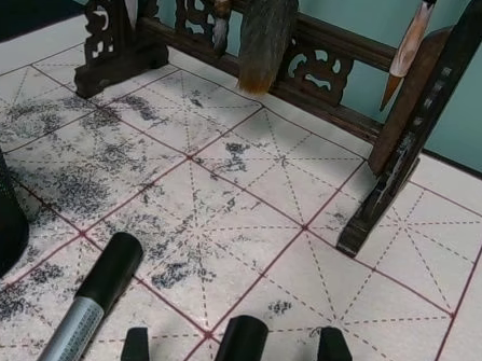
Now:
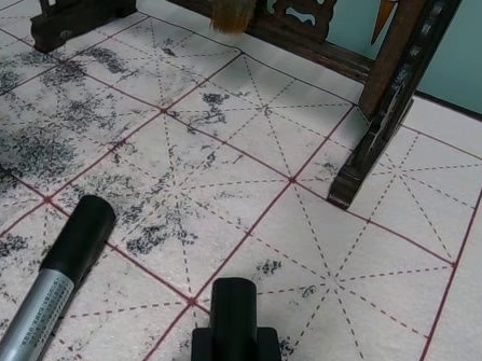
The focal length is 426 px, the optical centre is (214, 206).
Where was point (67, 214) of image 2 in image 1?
[99, 248]
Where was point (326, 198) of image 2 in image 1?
[335, 246]
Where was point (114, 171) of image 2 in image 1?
[143, 211]
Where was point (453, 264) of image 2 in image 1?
[452, 315]
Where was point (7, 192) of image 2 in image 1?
[46, 224]
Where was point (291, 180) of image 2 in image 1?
[304, 227]
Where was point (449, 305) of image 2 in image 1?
[446, 353]
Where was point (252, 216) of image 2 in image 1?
[267, 259]
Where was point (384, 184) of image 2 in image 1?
[390, 236]
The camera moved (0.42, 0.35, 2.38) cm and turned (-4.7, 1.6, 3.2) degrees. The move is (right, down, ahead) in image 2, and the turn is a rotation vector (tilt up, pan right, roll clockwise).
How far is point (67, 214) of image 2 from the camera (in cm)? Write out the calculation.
Match in image 1: (99, 248)
Lens distortion: small
Corrected for the turn = (99, 248) rotated by (4.7, -1.6, -3.2) degrees = (88, 220)
Shift in x = 88 - 67 = 21 px
Pixels from centre = 88 - 214 = -126 px
Depth = (focal length × move right - pixels from centre × move ahead) / shift = (426 × 0.42 - (-126) × 2.38) / 21 = (178.92 - (-299.88)) / 21 = 478.8 / 21 = 22.8 cm
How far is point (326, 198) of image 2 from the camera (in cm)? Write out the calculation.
Match in image 1: (335, 246)
Lens distortion: small
Corrected for the turn = (335, 246) rotated by (4.7, -1.6, -3.2) degrees = (323, 204)
Shift in y = 204 - 198 = 6 px, too small to triangulate
Depth by eye ≈ 24.3 cm
